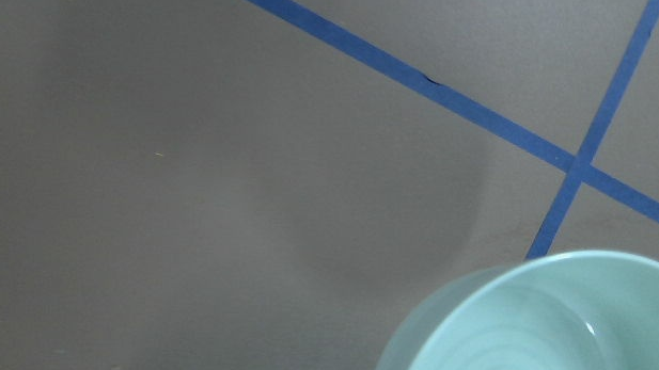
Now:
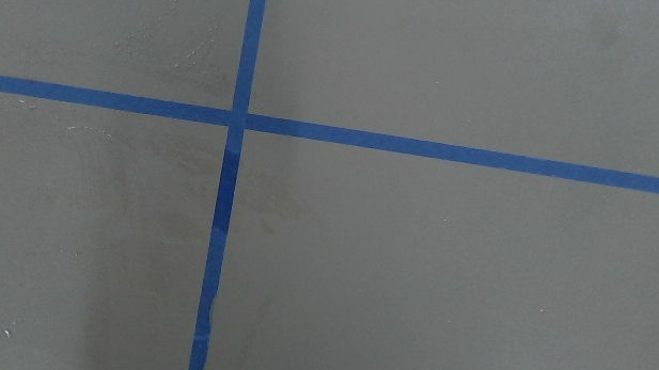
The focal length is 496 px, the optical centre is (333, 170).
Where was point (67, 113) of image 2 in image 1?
out of view
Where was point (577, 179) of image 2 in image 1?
[261, 4]
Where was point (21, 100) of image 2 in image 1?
out of view
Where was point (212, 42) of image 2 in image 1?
out of view
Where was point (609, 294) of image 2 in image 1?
[254, 162]
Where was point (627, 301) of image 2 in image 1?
[274, 176]
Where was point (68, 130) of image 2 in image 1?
out of view
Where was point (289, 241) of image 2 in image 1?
out of view
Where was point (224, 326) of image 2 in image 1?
out of view
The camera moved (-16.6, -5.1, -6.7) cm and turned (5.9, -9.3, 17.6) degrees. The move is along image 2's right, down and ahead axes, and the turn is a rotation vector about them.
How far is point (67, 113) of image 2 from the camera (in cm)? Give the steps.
Same point in image 1: out of view, so can't triangulate
Depth by eye ~ 31.2 cm
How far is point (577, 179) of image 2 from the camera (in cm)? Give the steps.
Same point in image 1: (261, 4)
Lens distortion: small
Corrected for the turn = (261, 4) rotated by (-5.9, 9.3, -17.6) degrees = (305, 77)
Parallax in x = 305 - 577 = -272 px
Pixels from centre = 305 - 333 = -28 px
Depth = (focal length * move right - pixels from centre * move ahead) / parallax = (496 * (-16.6) - (-28) * (-6.7)) / (-272) = (-8233.6 - 187.6) / (-272) = -8421.2 / (-272) = 31.0 cm
